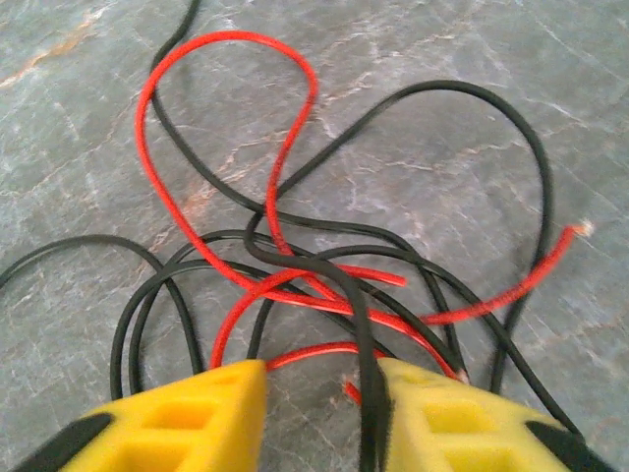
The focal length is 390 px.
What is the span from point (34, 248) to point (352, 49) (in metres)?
0.15

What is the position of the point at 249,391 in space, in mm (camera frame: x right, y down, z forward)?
(-13, 34, 85)

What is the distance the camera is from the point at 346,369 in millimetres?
131

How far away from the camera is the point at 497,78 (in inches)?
5.79

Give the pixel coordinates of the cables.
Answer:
[314,295]

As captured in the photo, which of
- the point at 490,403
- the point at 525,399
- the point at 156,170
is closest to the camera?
the point at 490,403

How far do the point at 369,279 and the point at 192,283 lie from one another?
64 mm

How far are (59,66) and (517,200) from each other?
19.6 cm

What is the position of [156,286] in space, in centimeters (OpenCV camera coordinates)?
(-5.6, 1.8, 14.2)

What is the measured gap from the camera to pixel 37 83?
167 mm

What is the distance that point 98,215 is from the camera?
0.15m

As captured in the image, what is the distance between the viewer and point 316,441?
5.01 inches

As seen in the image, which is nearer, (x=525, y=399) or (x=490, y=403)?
(x=490, y=403)

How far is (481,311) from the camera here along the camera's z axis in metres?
0.13

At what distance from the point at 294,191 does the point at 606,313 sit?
0.374ft

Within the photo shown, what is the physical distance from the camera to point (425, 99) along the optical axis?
0.15 metres

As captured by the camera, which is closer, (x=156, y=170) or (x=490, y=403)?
(x=490, y=403)

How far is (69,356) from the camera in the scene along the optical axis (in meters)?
0.14
